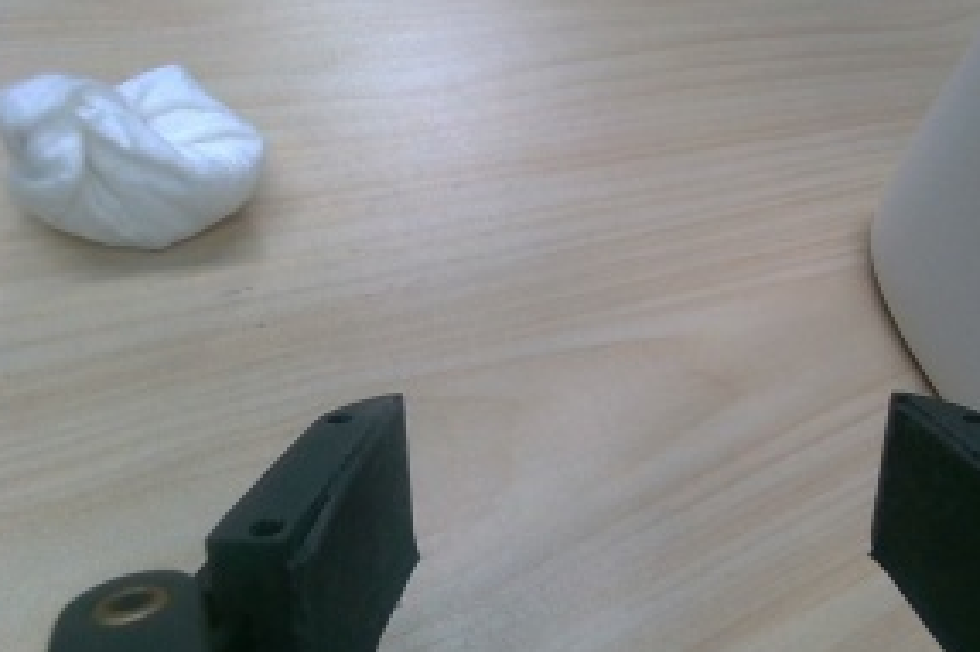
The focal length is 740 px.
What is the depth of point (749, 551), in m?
0.154
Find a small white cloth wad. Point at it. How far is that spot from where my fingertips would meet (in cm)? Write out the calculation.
Where the fingertips would meet: at (633, 445), depth ≈ 11.4 cm
Small white cloth wad: at (134, 155), depth ≈ 14.4 cm
Ahead = object depth - fingertip depth = 14.4 - 11.4 = 3.0 cm
Right of the fingertips ≈ -9.5 cm
Down from the fingertips ≈ -5.5 cm
Total distance = √(ahead² + right² + down²) = √(3.0² + (-9.5)² + (-5.5)²) = 11.4 cm
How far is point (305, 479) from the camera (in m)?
0.076
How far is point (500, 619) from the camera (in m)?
0.136
